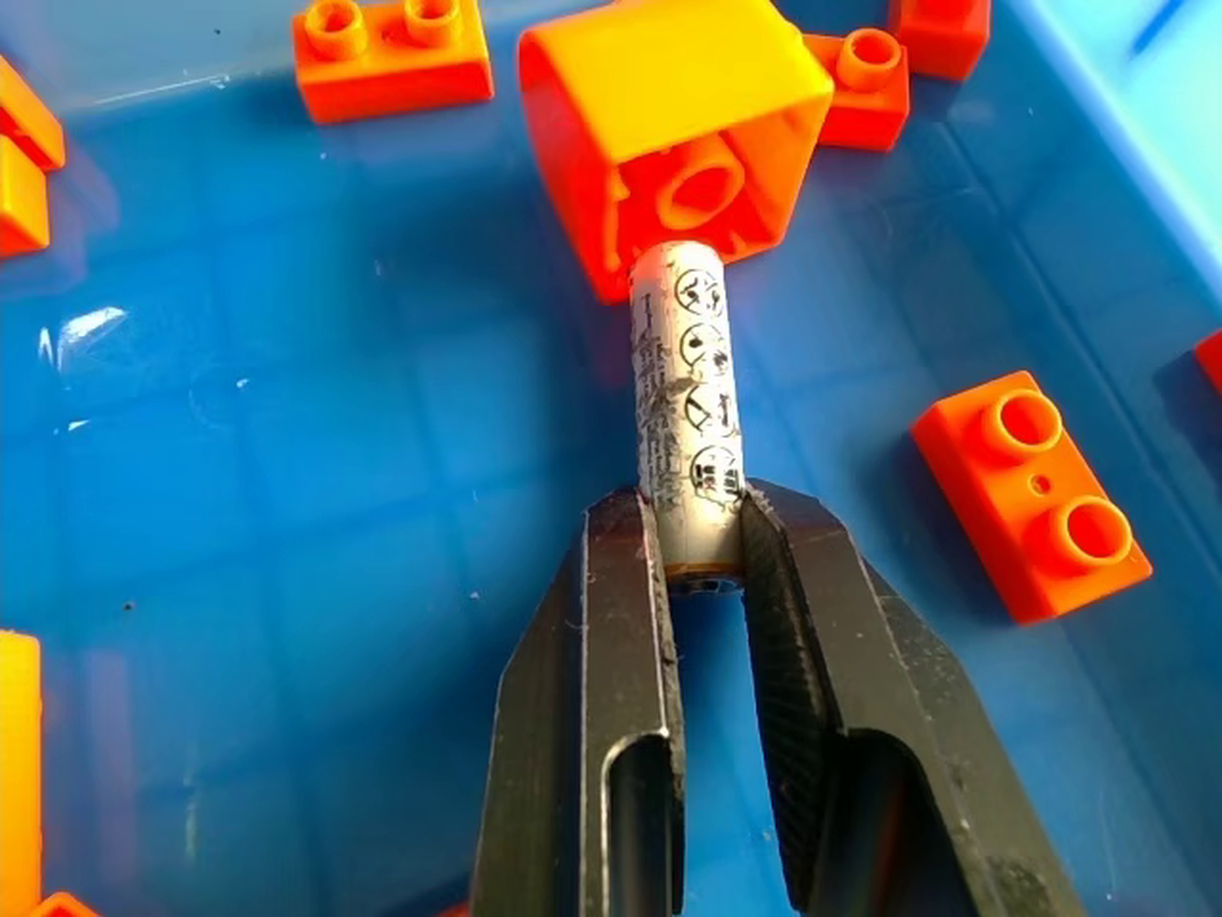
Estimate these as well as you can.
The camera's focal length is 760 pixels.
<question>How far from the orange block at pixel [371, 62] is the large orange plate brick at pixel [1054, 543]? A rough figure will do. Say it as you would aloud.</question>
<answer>thirteen centimetres</answer>
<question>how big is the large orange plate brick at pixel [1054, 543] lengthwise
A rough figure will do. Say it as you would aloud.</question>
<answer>three centimetres</answer>
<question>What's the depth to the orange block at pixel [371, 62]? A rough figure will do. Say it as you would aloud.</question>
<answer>thirteen centimetres</answer>
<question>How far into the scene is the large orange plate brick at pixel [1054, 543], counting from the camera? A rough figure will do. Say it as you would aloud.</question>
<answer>ten centimetres</answer>
